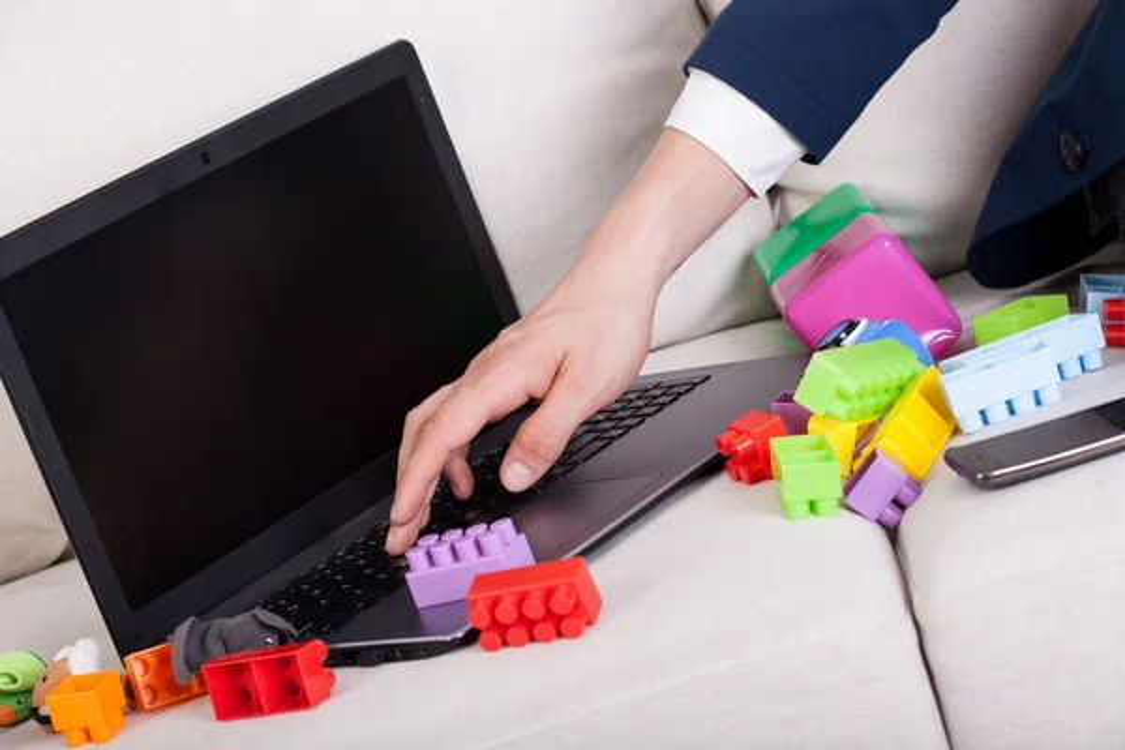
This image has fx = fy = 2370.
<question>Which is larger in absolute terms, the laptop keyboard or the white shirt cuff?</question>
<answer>laptop keyboard</answer>
